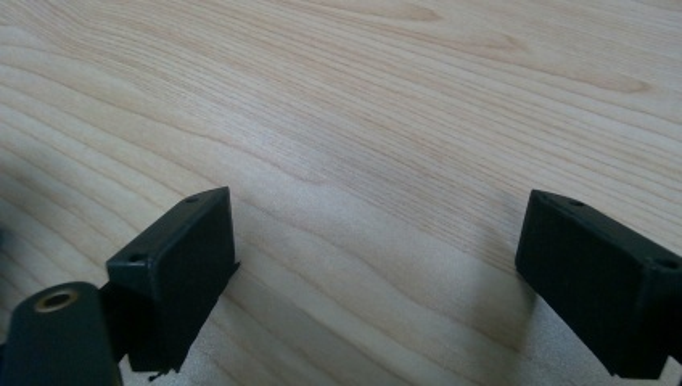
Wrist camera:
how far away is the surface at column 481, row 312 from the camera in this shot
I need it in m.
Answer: About 0.094 meters.
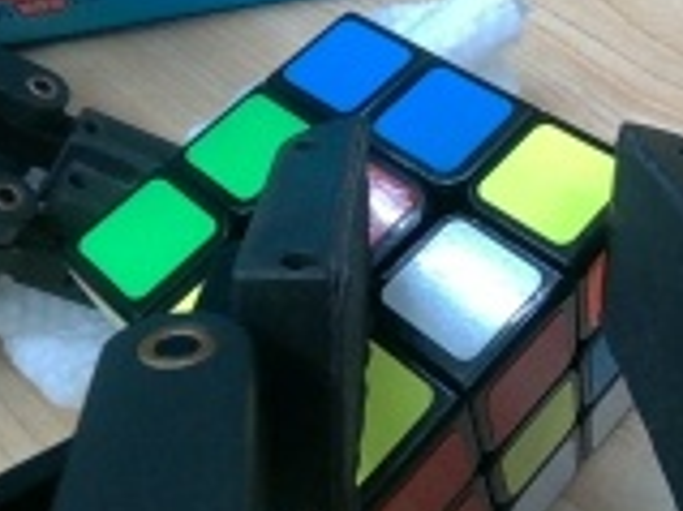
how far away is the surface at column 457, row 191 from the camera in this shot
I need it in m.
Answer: About 0.098 meters.
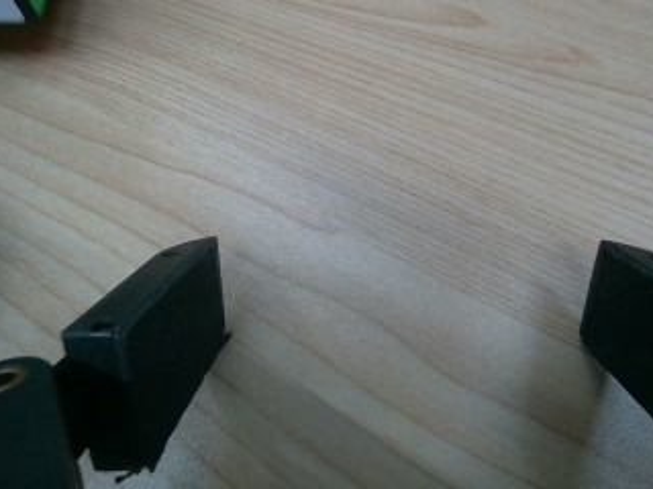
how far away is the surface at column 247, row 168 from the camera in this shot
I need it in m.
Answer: About 0.124 meters.
